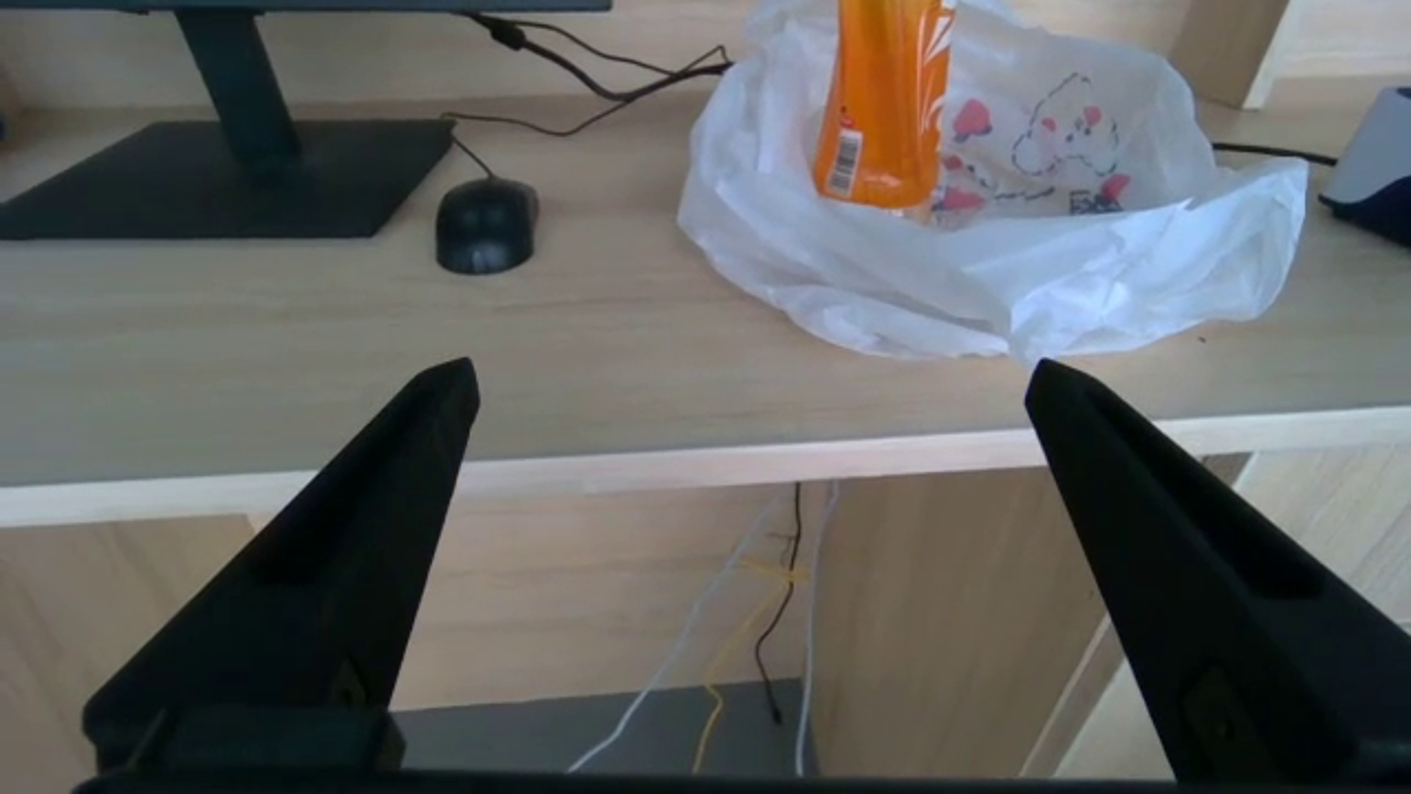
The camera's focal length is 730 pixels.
left or right: which way does the mouse go to reach the bag at column 1105, row 241?
Answer: Right
Quick one: the mouse wider than 0.06 meters? (Y/N)
Answer: N
What depth direction, closer to the camera or farther from it, takes the bag at column 1105, row 241 to the mouse?
Answer: Farther
